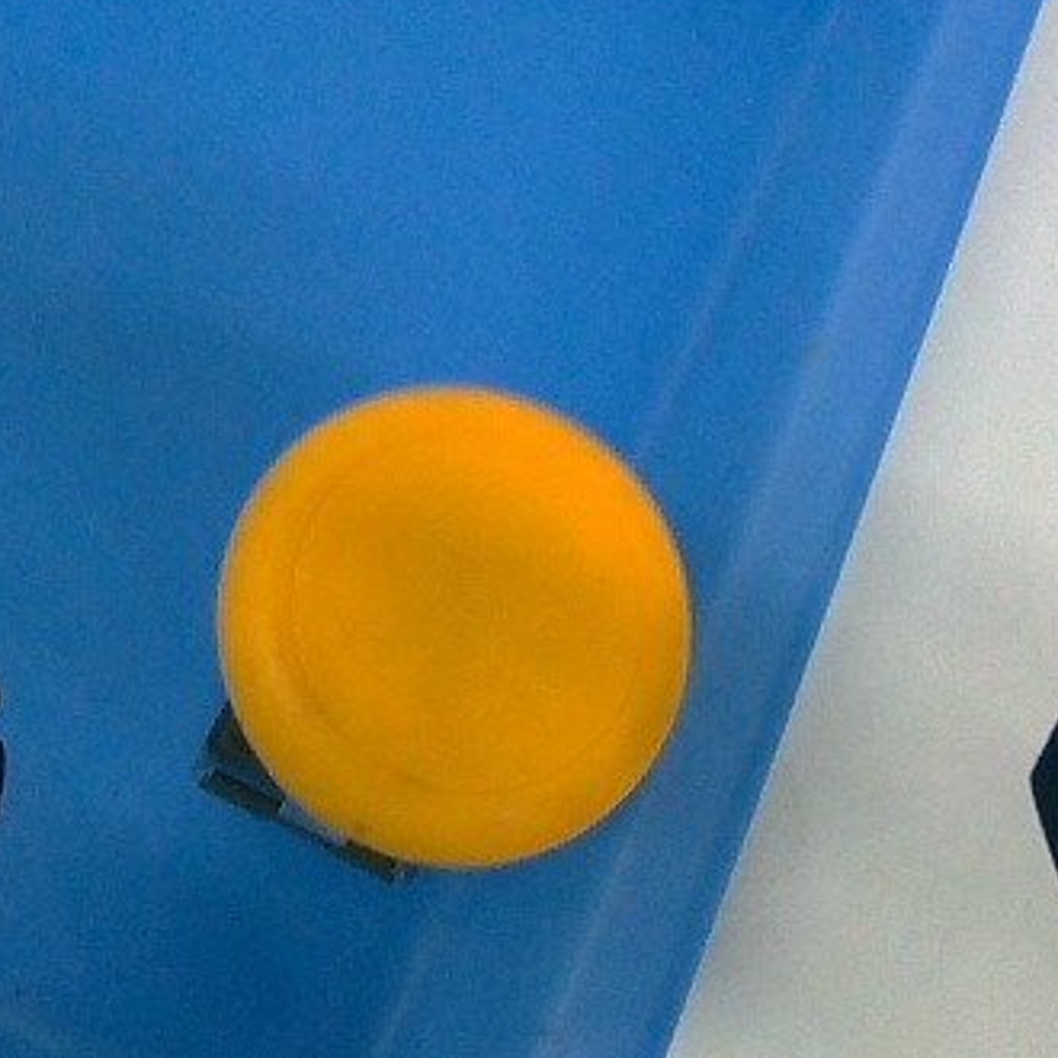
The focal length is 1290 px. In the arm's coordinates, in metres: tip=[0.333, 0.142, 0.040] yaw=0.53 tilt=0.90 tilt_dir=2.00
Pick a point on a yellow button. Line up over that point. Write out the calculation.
Yellow button: pixel (453, 623)
Spot straight below the gripper: (521, 734)
Error right in the picture ~ -0.006 m
Error up in the picture ~ 0.008 m
Picture right, in the arm's axes = (cos(yaw), sin(yaw)) = (cos(0.53), sin(0.53)) = (0.863, 0.506)
Picture up, in the arm's axes = (-sin(yaw), cos(yaw)) = (-0.506, 0.863)
Move = error right * picture right + error up * picture up = -0.006 * (0.863, 0.506) + 0.008 * (-0.506, 0.863) = (-0.009, 0.004) m
Target = tip + move = (0.333, 0.142) + (-0.009, 0.004) = (0.324, 0.146) m
Length of the move = sqrt((-0.009)**2 + 0.004**2) = 0.010 m
Lined up to begin with (within 0.02 m)? 0.010 < 0.02, so yes
